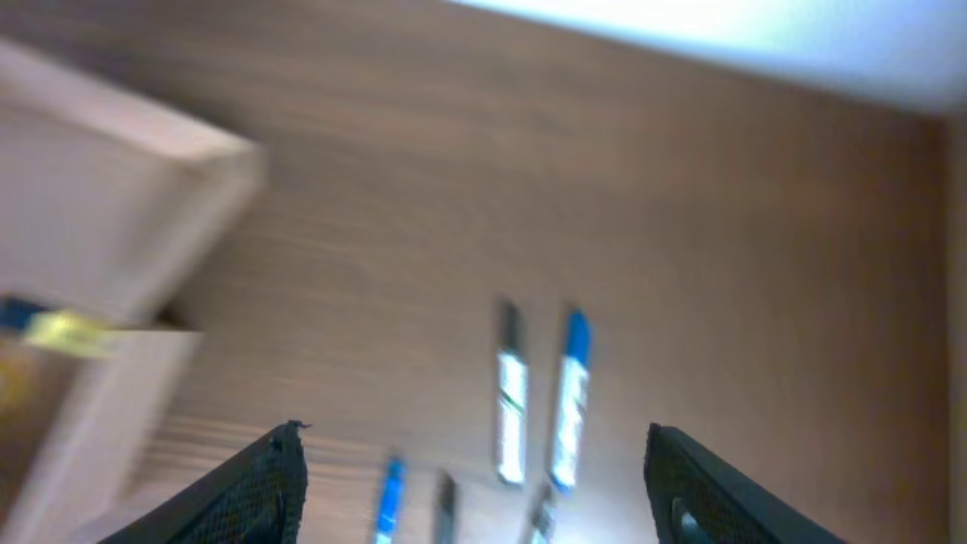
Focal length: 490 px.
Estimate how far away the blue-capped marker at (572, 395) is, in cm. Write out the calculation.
True size ≈ 14.8 cm
Endpoints: (562, 491), (582, 313)
Size in the image = √((582 − 562)² + (491 − 313)²) = 179 px
Depth = focal length × true size ÷ size in the image = 490 × 14.8 ÷ 179 = 40.5 cm
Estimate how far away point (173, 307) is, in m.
0.37
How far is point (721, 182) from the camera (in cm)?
46.3
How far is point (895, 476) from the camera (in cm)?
45.2
